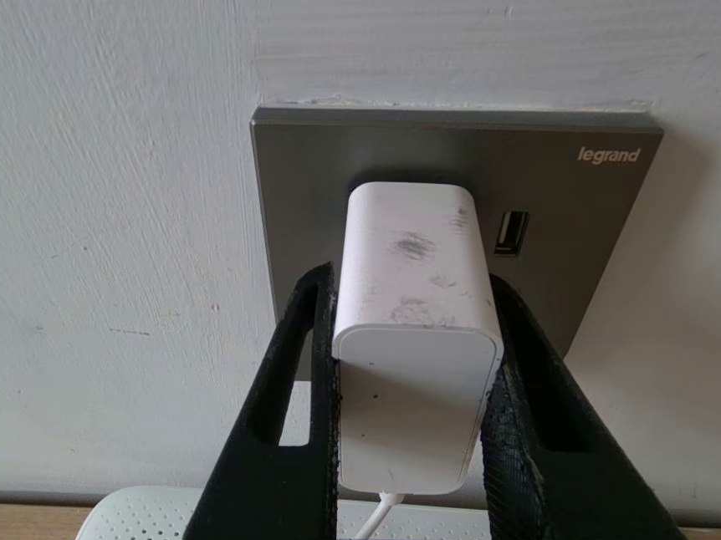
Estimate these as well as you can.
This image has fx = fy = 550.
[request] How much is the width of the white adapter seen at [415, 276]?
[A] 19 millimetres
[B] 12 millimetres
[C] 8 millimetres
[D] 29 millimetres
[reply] [D]
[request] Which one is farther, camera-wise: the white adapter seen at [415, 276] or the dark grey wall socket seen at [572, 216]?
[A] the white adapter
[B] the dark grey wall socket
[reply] [B]
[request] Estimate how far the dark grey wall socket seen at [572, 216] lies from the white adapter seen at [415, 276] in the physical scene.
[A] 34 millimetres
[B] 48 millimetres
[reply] [B]
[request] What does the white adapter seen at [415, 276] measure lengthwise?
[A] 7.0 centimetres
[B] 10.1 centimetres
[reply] [A]
